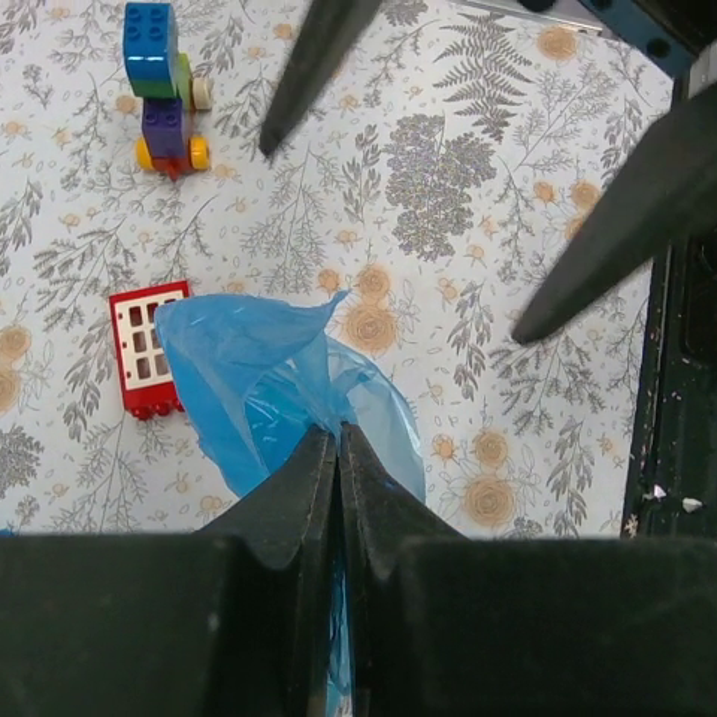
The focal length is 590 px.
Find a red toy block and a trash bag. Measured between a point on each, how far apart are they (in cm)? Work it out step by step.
Red toy block: pixel (148, 389), depth ≈ 44.9 cm
Trash bag: pixel (260, 374), depth ≈ 15.4 cm
Offset in the image plane ≈ 12.9 cm
Depth offset = 44.9 - 15.4 = 29.5 cm
Total distance = sqrt(offset in the image plane^2 + depth offset^2) = sqrt(12.9^2 + 29.5^2) = 32.2 cm
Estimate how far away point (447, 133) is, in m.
0.56
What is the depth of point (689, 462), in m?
0.49
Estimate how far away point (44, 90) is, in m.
0.56
